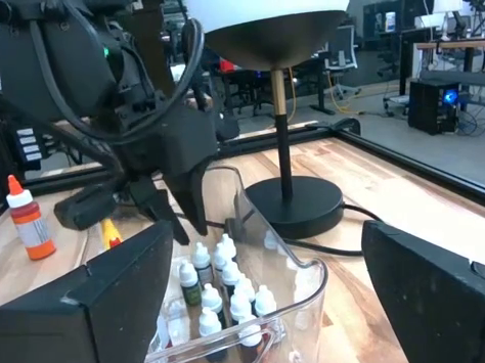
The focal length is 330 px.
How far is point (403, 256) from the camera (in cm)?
8.8
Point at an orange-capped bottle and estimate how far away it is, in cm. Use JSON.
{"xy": [26, 211], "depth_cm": 43.7}
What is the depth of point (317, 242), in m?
0.41
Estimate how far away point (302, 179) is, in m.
0.53
